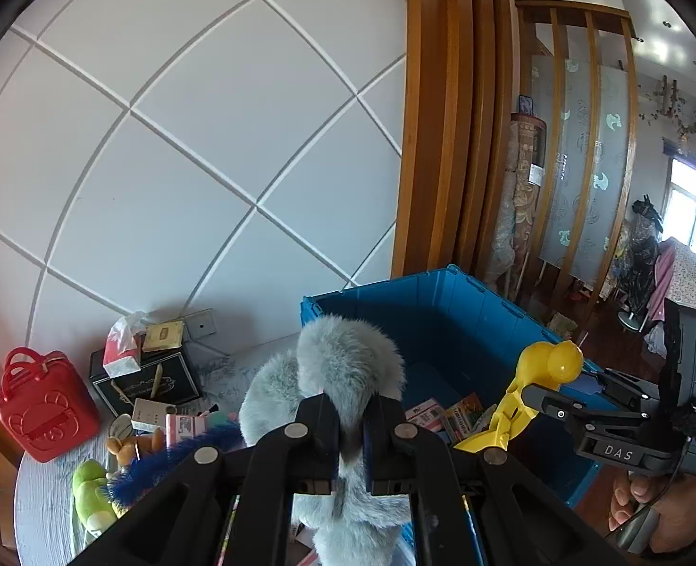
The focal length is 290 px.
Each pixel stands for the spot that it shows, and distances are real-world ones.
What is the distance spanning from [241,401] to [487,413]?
2.010 feet

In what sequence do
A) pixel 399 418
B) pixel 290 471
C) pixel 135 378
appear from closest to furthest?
pixel 290 471 → pixel 399 418 → pixel 135 378

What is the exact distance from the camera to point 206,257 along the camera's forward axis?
68.5 cm

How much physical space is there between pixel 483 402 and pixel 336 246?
0.63m

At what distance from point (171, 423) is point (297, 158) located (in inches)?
27.28

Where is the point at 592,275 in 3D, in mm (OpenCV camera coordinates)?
(1281, -62, 1117)

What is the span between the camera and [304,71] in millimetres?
604

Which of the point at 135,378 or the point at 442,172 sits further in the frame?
the point at 442,172

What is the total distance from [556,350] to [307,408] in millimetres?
198

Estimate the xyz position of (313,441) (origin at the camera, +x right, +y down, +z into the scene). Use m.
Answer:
(-0.010, 0.046, 0.075)

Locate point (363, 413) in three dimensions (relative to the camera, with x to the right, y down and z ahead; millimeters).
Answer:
(5, 45, 94)

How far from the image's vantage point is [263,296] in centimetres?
82.8

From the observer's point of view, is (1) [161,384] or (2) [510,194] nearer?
(1) [161,384]

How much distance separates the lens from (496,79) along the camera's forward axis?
769mm

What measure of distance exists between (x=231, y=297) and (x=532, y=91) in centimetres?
172.8

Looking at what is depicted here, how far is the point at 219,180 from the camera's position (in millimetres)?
626

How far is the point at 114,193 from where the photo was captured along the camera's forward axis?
480mm

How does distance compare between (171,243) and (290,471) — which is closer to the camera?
(290,471)

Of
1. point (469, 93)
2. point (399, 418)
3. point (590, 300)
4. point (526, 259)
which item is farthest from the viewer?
point (526, 259)

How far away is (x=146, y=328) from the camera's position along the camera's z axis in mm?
612

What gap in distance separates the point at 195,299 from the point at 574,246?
1649 mm

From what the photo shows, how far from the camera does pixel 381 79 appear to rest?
720mm

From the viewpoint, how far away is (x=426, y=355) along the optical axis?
82.9 cm
